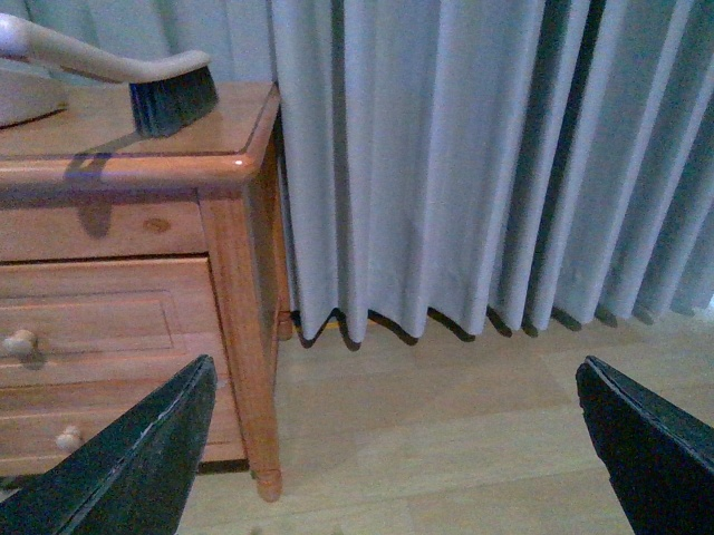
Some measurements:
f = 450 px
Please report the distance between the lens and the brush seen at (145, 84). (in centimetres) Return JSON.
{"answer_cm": 41.9}

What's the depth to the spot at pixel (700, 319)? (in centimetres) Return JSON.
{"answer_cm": 100.6}

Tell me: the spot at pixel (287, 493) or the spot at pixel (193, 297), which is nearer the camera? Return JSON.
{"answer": "spot at pixel (193, 297)"}

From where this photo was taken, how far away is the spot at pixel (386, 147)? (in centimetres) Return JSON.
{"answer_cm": 74.9}

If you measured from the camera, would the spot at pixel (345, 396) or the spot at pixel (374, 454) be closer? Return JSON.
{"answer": "spot at pixel (374, 454)"}

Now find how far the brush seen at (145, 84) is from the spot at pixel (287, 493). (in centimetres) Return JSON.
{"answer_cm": 57.4}

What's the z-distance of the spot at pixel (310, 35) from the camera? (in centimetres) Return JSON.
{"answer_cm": 63.3}

